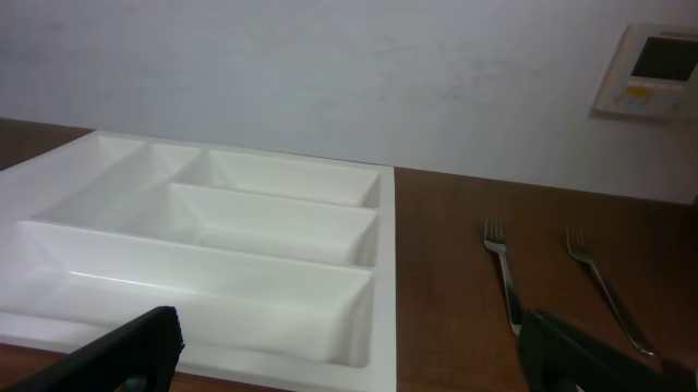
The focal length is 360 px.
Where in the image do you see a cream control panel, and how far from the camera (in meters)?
(652, 71), 0.507 meters

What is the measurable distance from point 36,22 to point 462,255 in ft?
2.454

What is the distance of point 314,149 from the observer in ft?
2.059

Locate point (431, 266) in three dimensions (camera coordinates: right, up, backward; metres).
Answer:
(0.095, -0.080, -0.394)

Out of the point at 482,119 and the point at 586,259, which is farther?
the point at 482,119

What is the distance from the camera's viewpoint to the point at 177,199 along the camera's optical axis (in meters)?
0.411

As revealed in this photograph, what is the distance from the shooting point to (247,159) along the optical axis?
49.1 centimetres

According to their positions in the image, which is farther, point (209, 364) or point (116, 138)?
point (116, 138)

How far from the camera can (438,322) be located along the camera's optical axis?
0.324 metres

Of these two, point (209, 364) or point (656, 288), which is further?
point (656, 288)

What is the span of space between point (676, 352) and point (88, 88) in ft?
2.852

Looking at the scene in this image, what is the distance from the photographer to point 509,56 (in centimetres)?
53.3

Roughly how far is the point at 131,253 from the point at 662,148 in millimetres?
764

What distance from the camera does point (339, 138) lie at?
0.615 m

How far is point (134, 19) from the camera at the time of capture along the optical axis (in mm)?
556

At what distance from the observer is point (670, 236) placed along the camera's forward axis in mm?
500

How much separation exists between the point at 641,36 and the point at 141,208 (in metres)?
0.683

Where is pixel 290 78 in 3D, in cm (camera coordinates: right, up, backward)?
(-9.0, 19.0, -57.8)
